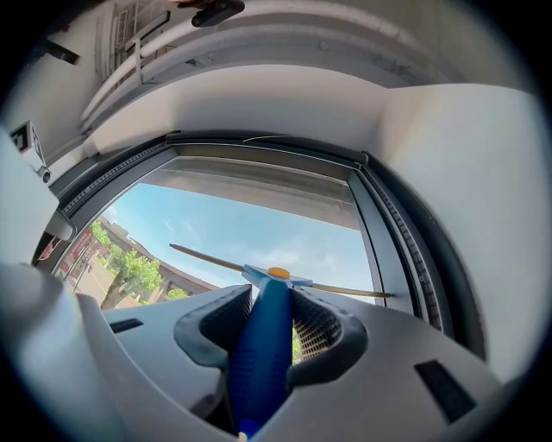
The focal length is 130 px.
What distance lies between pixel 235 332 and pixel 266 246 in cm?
26.6

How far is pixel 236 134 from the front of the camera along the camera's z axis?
396 mm

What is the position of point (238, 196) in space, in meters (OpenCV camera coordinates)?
(-0.123, -0.095, 0.468)

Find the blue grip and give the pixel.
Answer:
[261, 345]

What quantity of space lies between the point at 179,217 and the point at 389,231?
58.9 centimetres

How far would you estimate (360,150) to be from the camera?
41.0 centimetres

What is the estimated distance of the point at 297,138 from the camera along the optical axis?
1.223 ft

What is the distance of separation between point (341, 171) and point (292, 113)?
27.3 cm

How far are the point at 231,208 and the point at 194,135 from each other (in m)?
0.336

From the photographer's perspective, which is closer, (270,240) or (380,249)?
(380,249)

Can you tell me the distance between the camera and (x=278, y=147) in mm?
373

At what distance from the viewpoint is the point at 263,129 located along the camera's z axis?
45.0cm

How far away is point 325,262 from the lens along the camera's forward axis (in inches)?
11.79

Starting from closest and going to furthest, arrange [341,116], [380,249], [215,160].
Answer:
[380,249] → [341,116] → [215,160]

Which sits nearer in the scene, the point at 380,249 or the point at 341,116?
the point at 380,249

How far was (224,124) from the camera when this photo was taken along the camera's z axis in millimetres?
458

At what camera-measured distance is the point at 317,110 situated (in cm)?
35.9

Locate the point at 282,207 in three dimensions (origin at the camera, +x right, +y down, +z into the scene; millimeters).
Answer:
(36, -48, 431)
